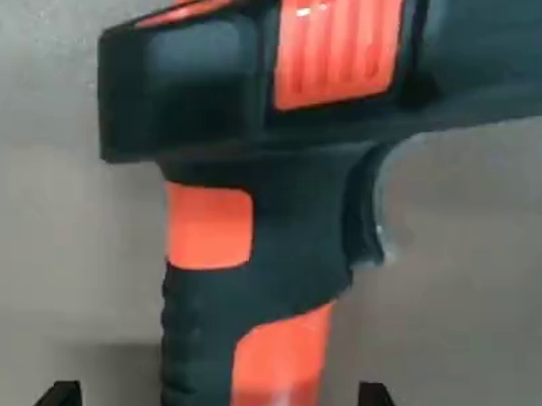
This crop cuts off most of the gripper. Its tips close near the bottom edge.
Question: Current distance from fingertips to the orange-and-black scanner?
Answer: 9.8 centimetres

